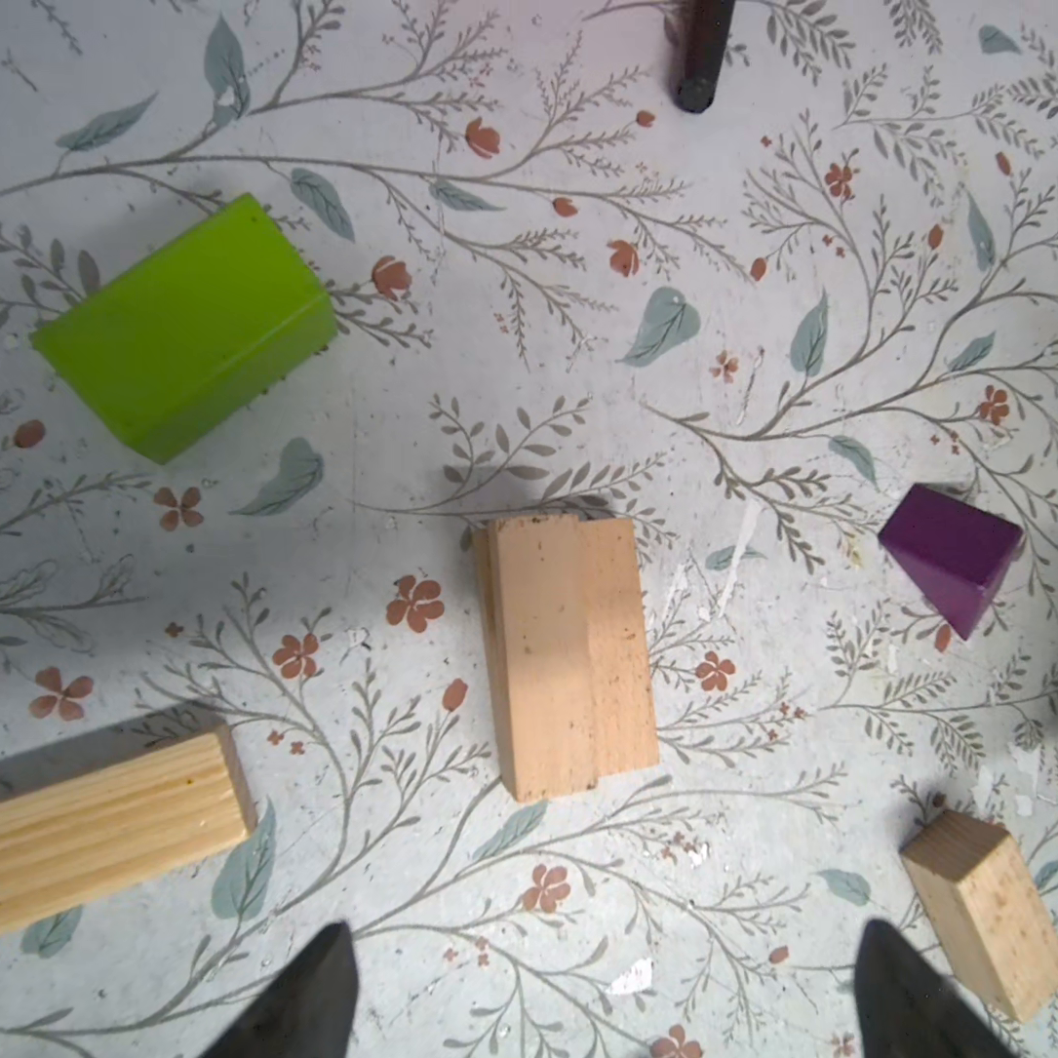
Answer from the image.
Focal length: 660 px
Q1. Would the pale wood block at pixel <964, 863> make it through a 4.9 cm-wide passage?
A1. Yes

Q2. The pale grooved block at pixel <80, 839> and the black marker: which of them is farther from the lens?
A2. The black marker

Q3. Tell me the distance between the lime-green brick at pixel <216, 314> and the black marker at pixel <697, 51>.
A3. 17.5 cm

